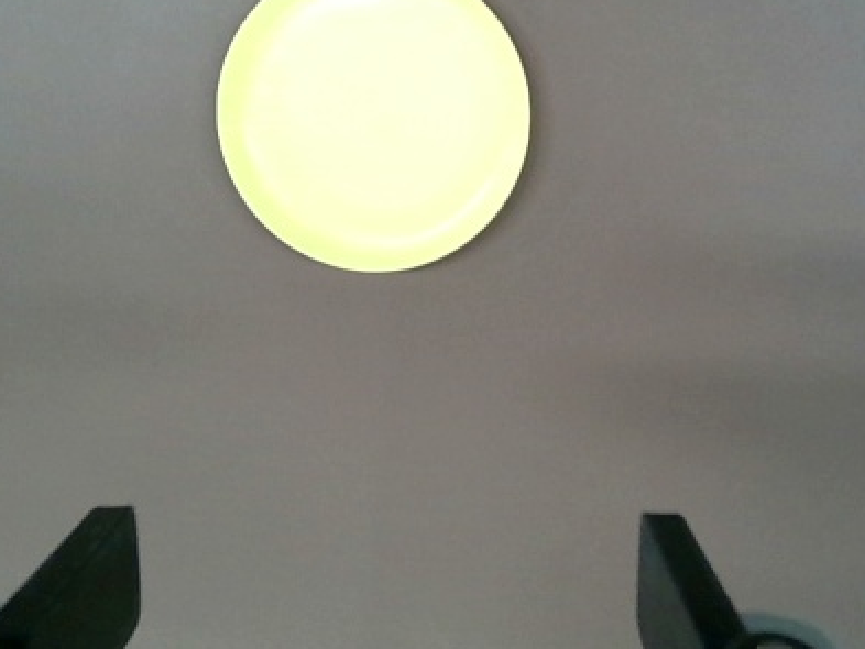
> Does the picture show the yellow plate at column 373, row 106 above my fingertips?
yes
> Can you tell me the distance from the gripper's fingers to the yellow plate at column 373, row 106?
0.37 meters
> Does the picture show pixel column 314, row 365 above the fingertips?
yes
